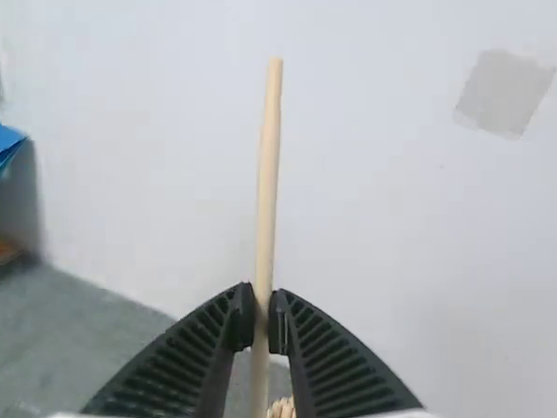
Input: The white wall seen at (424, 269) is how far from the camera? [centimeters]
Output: 41.1 centimeters
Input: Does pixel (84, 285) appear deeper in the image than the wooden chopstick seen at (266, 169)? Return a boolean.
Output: true
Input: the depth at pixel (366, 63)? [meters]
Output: 0.354 meters
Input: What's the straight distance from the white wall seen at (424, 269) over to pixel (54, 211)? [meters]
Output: 0.492 meters
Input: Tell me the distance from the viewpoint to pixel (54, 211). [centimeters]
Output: 59.2 centimeters
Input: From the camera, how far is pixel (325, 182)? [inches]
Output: 16.3 inches
